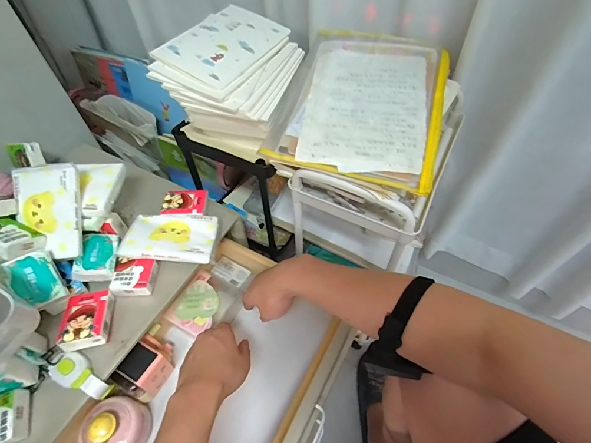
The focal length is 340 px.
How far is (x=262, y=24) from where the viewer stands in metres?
0.598

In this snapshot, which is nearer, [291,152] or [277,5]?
[291,152]

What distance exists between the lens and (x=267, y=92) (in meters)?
0.541

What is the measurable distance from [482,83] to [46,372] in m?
0.840

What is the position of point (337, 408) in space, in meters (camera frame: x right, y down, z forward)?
(0.103, 0.452, 0.807)

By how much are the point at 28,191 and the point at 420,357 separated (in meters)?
0.578

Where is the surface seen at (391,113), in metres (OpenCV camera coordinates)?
(0.151, -0.169, 0.521)

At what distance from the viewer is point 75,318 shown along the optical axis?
45.5 cm

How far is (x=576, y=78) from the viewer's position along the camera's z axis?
596 millimetres

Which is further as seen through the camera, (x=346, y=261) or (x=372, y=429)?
(x=372, y=429)

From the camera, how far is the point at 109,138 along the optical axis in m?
0.854

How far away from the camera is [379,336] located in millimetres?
390

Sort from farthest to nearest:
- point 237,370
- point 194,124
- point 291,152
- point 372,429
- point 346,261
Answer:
point 372,429 → point 346,261 → point 194,124 → point 291,152 → point 237,370

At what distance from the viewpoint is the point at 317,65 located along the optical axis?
59.2 centimetres

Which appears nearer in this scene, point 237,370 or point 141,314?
point 237,370

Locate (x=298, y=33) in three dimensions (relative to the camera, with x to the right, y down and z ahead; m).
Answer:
(0.008, -0.443, 0.792)

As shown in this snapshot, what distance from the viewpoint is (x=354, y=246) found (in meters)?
0.680

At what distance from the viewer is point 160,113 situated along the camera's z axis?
0.863 m

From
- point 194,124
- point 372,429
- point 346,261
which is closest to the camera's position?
point 194,124

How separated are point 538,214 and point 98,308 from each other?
93.2cm

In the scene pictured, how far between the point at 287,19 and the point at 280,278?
0.637 m

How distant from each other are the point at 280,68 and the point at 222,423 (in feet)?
1.913

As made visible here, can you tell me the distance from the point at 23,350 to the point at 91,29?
2.981 ft
